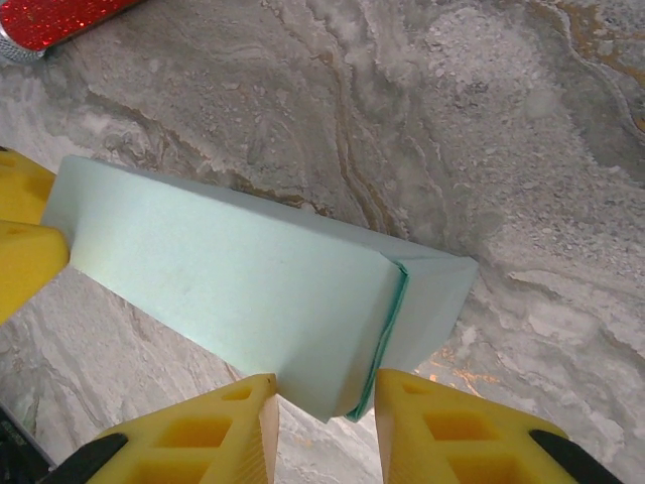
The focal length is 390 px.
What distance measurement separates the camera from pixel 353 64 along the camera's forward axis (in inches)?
8.26

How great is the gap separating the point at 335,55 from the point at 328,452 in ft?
0.719

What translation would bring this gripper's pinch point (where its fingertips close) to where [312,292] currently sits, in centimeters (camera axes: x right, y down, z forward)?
(-0.4, -2.3, 0.3)

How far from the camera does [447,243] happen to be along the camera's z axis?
0.608ft

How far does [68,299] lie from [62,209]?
0.243 m

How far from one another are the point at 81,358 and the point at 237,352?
312mm

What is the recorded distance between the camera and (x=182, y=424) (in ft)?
0.232

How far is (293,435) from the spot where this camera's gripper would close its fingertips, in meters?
0.157

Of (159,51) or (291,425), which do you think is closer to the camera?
(291,425)

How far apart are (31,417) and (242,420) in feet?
1.444

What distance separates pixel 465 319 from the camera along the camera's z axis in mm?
181

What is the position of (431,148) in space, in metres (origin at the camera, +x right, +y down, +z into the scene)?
(0.052, -0.045, 0.189)

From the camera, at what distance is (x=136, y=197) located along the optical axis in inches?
5.25

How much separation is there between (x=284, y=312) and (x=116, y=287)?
68 mm

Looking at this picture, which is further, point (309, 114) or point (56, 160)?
point (56, 160)

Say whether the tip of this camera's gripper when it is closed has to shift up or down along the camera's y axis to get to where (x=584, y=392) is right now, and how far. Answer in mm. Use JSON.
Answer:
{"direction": "down", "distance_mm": 26}

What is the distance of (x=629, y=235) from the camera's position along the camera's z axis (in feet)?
0.495

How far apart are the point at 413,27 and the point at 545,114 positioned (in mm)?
77

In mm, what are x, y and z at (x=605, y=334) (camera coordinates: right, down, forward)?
(112, 36, 155)

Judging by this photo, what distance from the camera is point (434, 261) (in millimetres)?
123

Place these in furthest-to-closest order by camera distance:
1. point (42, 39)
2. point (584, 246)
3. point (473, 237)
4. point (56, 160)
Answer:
point (56, 160), point (42, 39), point (473, 237), point (584, 246)

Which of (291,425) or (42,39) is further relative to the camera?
(42,39)

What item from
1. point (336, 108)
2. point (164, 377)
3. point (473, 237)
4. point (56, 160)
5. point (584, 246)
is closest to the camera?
point (584, 246)

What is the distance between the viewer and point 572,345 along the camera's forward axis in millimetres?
160

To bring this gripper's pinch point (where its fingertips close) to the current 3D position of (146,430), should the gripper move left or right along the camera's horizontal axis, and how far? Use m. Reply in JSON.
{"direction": "left", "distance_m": 0.031}

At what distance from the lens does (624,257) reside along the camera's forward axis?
0.497 feet

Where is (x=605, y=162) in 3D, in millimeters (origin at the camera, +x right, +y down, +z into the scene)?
(112, -32, 155)
